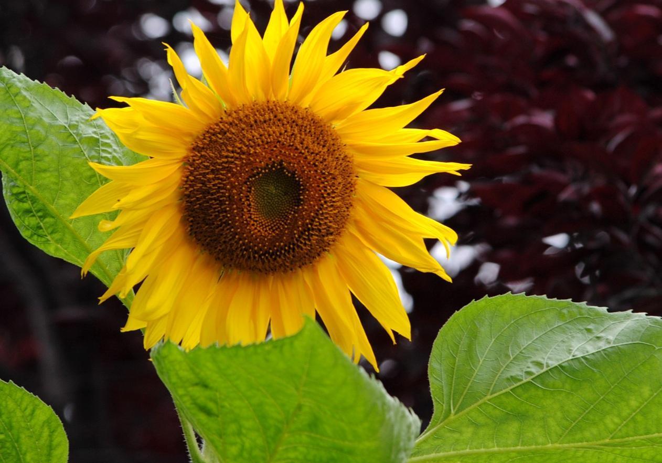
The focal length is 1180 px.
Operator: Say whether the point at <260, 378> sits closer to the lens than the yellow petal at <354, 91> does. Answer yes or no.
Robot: yes
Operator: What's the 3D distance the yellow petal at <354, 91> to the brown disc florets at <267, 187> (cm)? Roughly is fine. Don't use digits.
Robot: eight centimetres
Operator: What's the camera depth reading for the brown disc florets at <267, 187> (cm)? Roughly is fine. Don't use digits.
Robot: sixty-nine centimetres
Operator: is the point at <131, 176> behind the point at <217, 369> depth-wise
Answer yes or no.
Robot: yes
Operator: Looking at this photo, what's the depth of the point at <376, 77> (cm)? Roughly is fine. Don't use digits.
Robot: sixty-five centimetres
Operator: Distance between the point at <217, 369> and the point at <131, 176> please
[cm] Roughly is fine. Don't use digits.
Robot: eighteen centimetres
